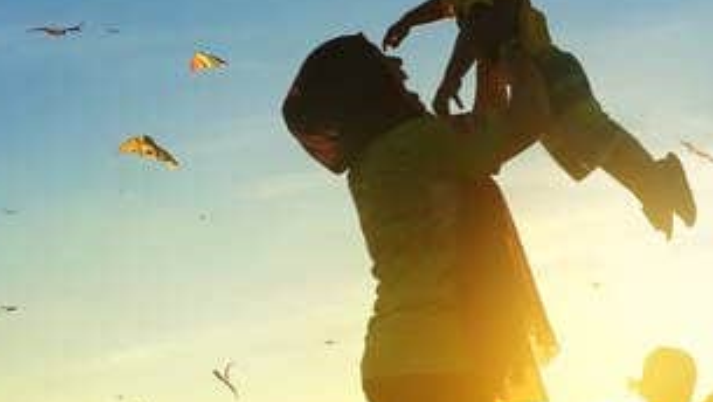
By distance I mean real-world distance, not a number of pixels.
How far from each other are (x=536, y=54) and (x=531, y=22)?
0.19 metres

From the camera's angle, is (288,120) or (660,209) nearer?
(660,209)

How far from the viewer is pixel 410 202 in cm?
525

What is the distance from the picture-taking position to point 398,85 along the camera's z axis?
217 inches

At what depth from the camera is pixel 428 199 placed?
522 centimetres

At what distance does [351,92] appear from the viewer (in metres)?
5.52

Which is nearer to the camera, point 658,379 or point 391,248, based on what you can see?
point 391,248

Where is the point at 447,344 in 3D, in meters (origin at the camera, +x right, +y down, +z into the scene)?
(0.33, 0.52, 5.09)

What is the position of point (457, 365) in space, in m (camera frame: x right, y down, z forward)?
(0.36, 0.60, 5.06)

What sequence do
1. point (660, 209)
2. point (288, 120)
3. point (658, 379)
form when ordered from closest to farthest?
1. point (660, 209)
2. point (288, 120)
3. point (658, 379)

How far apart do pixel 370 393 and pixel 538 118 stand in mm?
1217

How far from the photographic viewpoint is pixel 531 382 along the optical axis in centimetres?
527

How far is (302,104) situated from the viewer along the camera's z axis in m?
5.60

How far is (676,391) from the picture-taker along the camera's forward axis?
781cm

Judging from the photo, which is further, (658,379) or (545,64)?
(658,379)

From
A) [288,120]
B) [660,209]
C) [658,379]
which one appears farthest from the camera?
[658,379]

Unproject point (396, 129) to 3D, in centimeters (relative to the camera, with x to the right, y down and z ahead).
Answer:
(16, -27, 540)

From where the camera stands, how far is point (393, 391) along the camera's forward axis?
5140mm

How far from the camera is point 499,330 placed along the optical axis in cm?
517

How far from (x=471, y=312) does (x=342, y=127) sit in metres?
0.93

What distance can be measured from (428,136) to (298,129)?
60 centimetres

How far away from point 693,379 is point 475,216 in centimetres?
317

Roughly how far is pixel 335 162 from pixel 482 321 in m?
0.93
